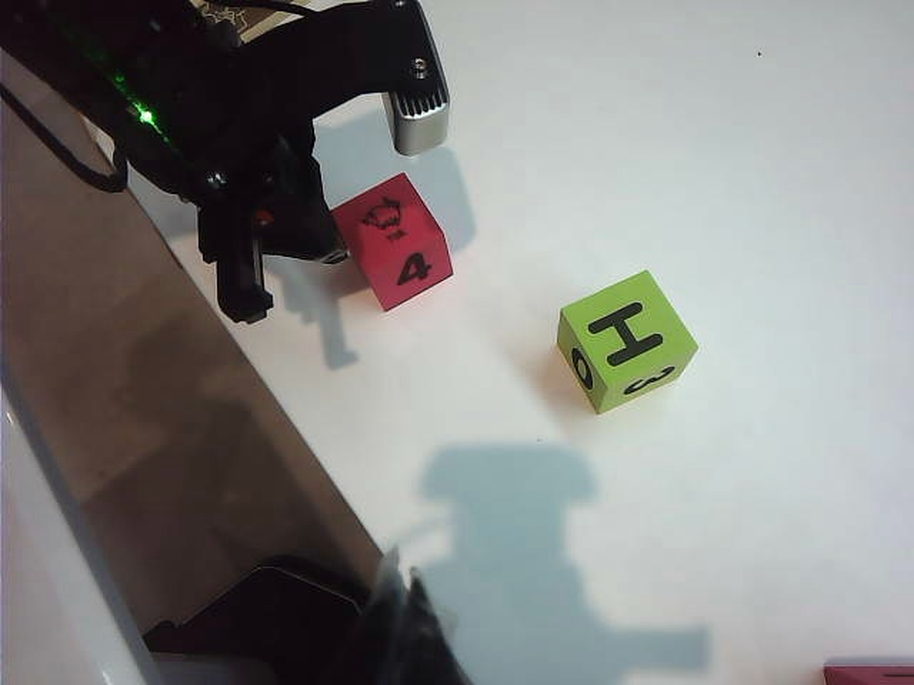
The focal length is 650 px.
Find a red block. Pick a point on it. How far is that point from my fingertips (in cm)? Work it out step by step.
Where the fingertips would meet: at (404, 593), depth ≈ 9.6 cm
Red block: at (392, 234), depth ≈ 36.6 cm
Ahead = object depth − fingertip depth = 36.6 − 9.6 = 27.0 cm
Right of the fingertips ≈ -3.2 cm
Down from the fingertips ≈ -9.7 cm
Straight-line distance = √(ahead² + right² + down²) = √(27.0² + (-3.2)² + (-9.7)²) = 28.9 cm
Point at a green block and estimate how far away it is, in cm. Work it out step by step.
Location: (626, 343)
Opposite edges: (573, 369), (673, 311)
Size in the image = √((673 − 573)² + (369 − 311)²) = 116 px
True size ≈ 6.3 cm
Distance = focal length × true size ÷ size in the image = 650 × 6.3 ÷ 116 = 35.3 cm
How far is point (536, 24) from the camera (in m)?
0.480
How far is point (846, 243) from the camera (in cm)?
39.2
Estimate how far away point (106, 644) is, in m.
0.342
